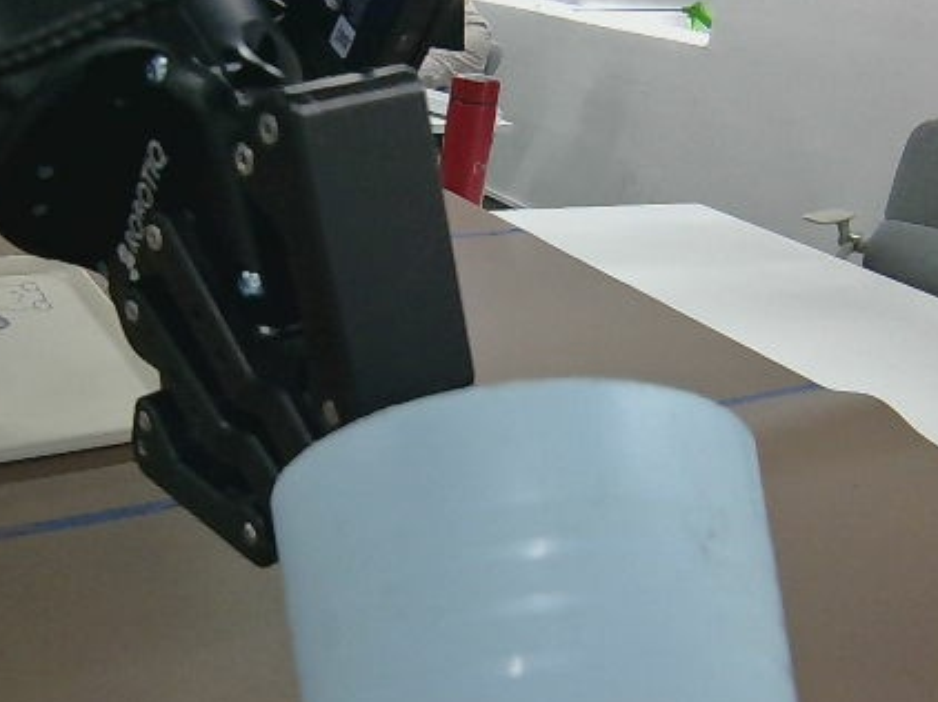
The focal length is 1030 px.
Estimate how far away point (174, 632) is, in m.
0.46
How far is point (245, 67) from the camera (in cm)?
21.5
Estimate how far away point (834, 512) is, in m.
0.63
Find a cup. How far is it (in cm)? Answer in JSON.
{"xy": [547, 629], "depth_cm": 13.9}
